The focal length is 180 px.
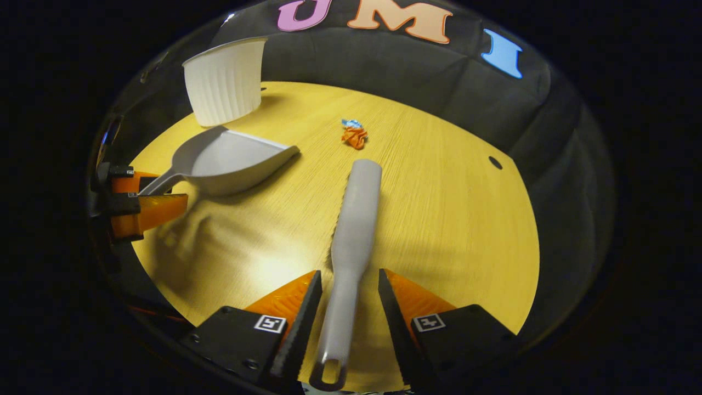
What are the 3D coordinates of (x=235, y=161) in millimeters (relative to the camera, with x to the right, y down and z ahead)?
(-177, -95, 234)

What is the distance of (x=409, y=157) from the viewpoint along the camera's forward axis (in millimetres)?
288

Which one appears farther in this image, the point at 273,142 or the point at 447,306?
the point at 273,142

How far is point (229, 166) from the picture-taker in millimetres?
228

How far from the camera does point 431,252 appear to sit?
0.200 metres

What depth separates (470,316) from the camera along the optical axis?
6.3 centimetres

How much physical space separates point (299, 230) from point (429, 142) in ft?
1.065

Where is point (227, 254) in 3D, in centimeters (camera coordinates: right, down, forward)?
(-13.4, 5.0, 16.6)

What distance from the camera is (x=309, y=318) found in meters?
0.094

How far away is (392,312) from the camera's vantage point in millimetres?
96

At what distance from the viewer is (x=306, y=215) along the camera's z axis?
20.4cm

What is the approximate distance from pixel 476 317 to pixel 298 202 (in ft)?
0.697

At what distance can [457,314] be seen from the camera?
0.068 meters

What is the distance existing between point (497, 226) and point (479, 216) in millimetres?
52

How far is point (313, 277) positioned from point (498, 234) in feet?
1.010

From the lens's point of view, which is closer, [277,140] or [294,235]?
[294,235]

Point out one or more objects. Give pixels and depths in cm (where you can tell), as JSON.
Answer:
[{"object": "desktop", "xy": [439, 219], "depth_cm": 22.8}, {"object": "broom", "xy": [353, 219]}]

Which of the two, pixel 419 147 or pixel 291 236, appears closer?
pixel 291 236
